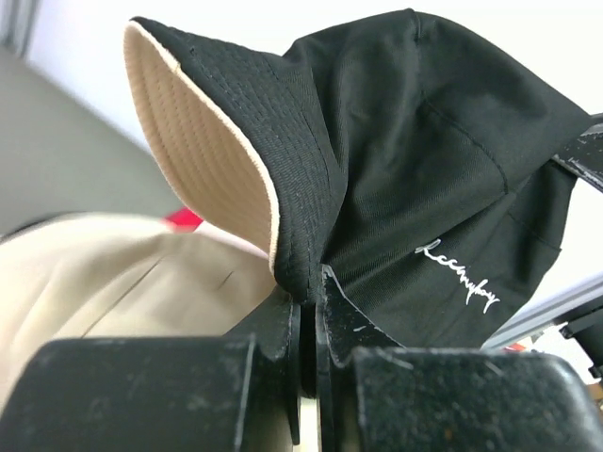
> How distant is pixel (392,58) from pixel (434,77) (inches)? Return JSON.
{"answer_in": 1.0}
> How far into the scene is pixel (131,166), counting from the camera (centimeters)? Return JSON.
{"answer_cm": 57.4}
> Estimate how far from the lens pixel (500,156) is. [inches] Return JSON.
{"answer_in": 6.5}
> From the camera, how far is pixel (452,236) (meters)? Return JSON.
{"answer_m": 0.181}
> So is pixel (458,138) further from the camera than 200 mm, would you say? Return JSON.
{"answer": false}
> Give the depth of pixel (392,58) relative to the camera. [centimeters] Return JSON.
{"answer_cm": 17.2}
